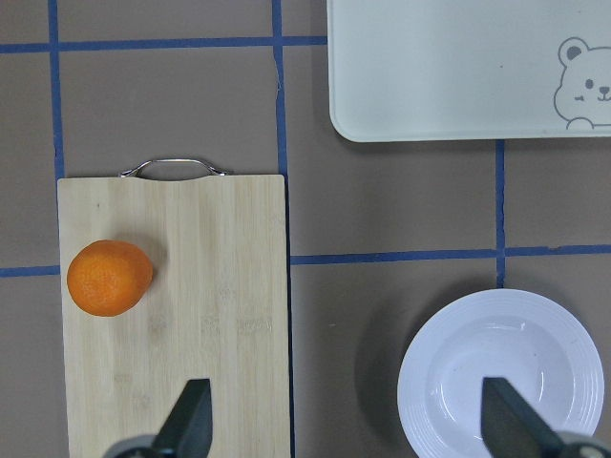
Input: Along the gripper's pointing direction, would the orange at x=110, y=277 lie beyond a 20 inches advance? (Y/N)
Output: N
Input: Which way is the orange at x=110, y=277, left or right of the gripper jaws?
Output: left
